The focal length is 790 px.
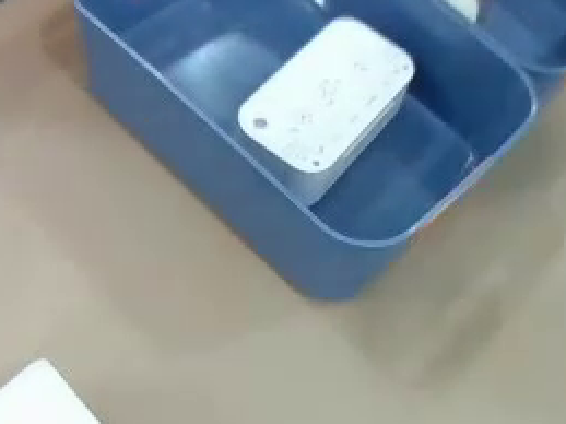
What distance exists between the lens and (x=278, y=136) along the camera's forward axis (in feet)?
1.624

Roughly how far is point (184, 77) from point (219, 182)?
124 mm

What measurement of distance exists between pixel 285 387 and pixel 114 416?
0.345 ft

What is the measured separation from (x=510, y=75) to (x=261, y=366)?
256 millimetres

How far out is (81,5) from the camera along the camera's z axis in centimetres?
47.9

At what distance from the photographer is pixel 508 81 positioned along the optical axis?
52.5cm

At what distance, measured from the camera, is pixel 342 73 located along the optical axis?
53.0 centimetres

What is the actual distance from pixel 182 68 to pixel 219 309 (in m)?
0.189

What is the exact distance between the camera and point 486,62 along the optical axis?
0.530 metres

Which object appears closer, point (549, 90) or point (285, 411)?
point (285, 411)

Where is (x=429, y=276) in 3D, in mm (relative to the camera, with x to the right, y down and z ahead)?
(100, 43, 533)

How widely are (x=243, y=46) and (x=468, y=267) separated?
0.770ft

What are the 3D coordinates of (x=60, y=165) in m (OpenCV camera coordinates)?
(-0.151, -0.034, 0.526)

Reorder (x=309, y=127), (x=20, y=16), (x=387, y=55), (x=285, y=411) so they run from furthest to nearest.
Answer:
(x=20, y=16)
(x=387, y=55)
(x=309, y=127)
(x=285, y=411)

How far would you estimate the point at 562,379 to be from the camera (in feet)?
1.677

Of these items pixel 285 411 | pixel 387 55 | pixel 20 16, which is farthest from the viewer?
pixel 20 16

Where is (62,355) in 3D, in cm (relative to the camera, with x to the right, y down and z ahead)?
(-13.4, 8.4, 46.1)

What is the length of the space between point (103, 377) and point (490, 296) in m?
0.265

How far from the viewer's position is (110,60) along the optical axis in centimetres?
49.0

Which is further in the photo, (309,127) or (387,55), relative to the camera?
(387,55)

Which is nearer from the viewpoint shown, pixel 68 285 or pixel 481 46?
pixel 68 285

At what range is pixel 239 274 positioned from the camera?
509 millimetres

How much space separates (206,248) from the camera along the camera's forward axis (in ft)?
1.686
